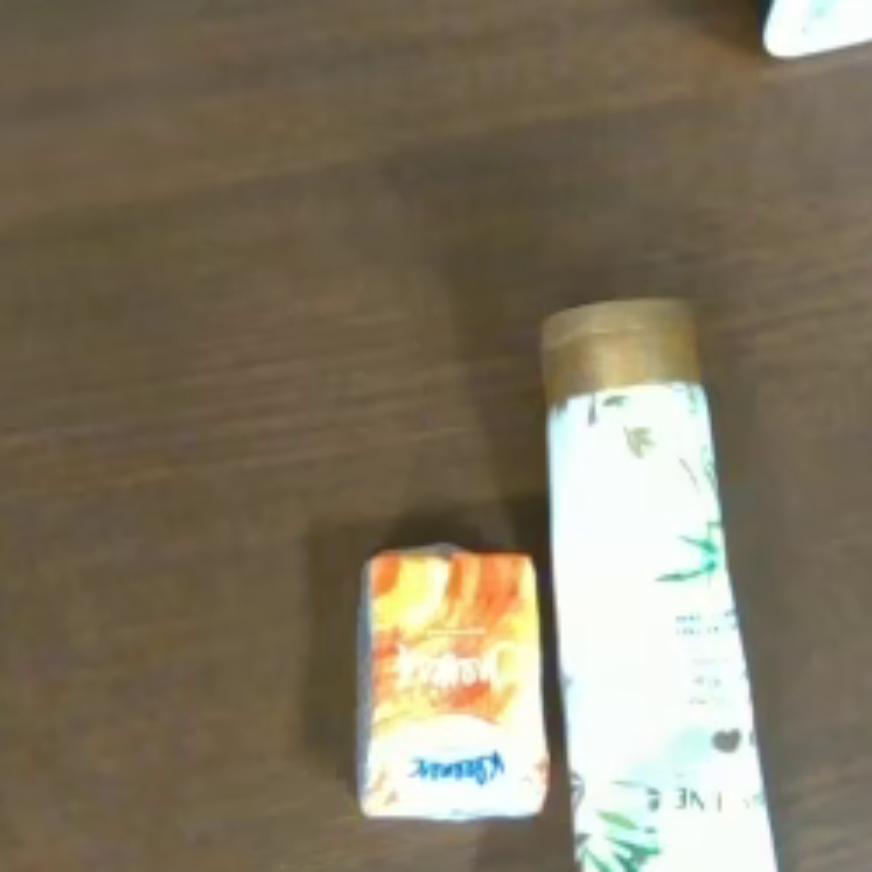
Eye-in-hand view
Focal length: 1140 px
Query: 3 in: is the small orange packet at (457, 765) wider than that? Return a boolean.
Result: false
